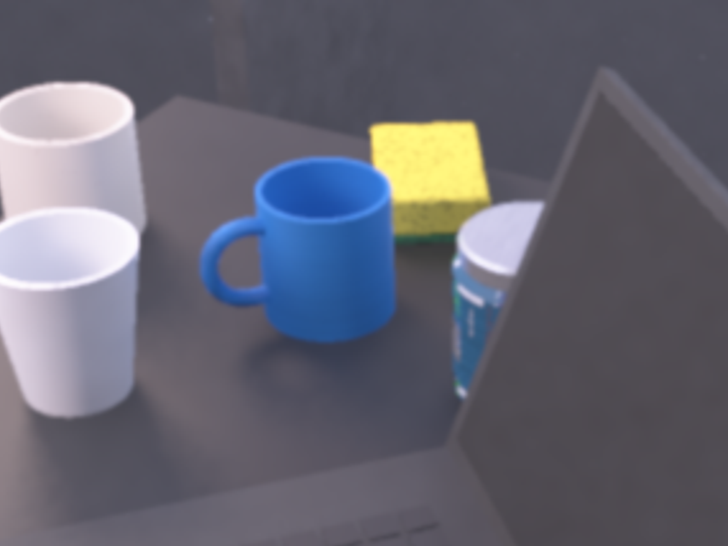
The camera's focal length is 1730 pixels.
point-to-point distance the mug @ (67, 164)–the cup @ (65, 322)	174 mm
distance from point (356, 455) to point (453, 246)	221 mm
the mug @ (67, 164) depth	1058 mm
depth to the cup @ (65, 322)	910 mm
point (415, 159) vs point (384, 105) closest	point (415, 159)
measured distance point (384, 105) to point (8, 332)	2007 mm
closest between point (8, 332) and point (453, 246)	point (8, 332)
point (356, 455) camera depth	912 mm
